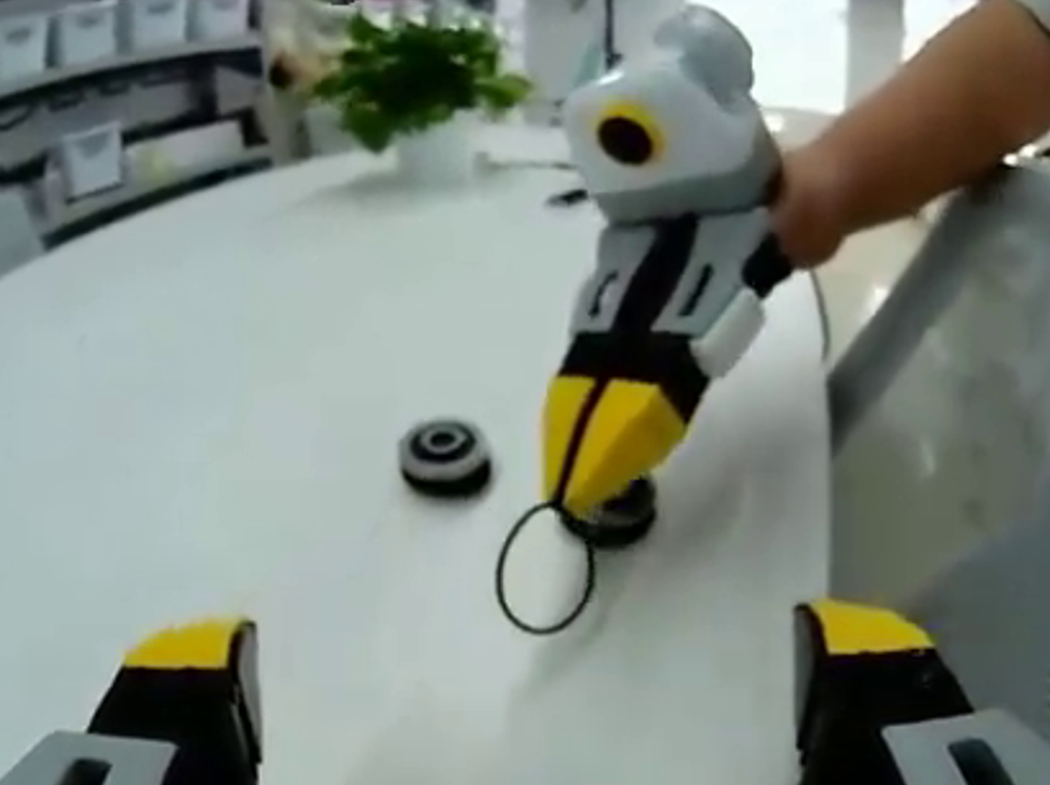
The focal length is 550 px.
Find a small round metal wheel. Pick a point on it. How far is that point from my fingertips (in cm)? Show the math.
Where the fingertips would meet: pixel (534, 626), depth ~ 11.6 cm
Small round metal wheel: pixel (445, 460), depth ~ 24.0 cm
Forward = object depth - fingertip depth = 24.0 - 11.6 = 12.4 cm
Right of the fingertips ~ -3.6 cm
Down from the fingertips ~ -1.8 cm
Total distance = sqrt(forward**2 + right**2 + down**2) = sqrt(12.4**2 + (-3.6)**2 + (-1.8)**2) = 13.0 cm
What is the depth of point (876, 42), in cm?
348.3
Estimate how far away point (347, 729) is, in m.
0.14
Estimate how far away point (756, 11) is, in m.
3.86
